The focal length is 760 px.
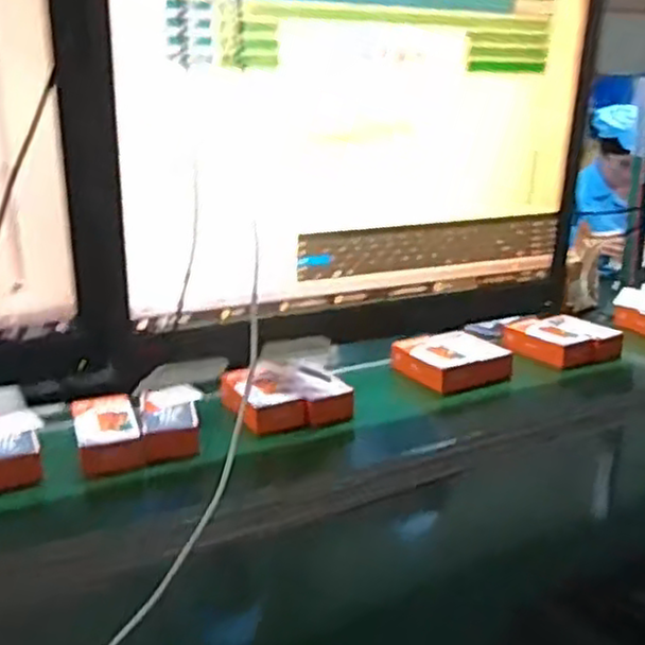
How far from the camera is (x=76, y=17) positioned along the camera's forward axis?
0.419m

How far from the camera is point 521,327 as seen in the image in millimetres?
1922

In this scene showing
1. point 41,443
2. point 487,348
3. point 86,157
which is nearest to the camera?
point 86,157

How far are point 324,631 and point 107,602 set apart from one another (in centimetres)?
84.8

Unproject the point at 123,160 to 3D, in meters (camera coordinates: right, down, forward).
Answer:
(-0.119, -0.097, 0.458)

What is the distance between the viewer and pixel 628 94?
2.370 metres

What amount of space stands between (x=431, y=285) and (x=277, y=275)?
0.132 meters

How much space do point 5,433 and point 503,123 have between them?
108.8cm

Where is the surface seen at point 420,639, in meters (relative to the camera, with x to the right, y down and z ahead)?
(0.246, 0.783, 1.887)

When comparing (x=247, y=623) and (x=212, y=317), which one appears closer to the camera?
(x=212, y=317)

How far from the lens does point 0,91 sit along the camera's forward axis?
0.418 metres

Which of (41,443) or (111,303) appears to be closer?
(111,303)

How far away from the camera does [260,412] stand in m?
1.469

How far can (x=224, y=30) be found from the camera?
17.75 inches

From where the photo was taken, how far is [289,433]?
146.7 cm

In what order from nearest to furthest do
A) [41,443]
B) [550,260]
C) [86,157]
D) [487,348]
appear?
[86,157]
[550,260]
[41,443]
[487,348]

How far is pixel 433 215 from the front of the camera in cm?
56.3

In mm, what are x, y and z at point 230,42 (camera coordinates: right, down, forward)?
(-54, -168, 455)

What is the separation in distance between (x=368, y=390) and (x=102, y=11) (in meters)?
1.353

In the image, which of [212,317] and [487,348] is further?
[487,348]

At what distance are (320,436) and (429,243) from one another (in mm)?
958

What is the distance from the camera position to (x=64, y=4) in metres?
0.413

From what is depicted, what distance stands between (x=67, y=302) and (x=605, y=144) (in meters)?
2.394
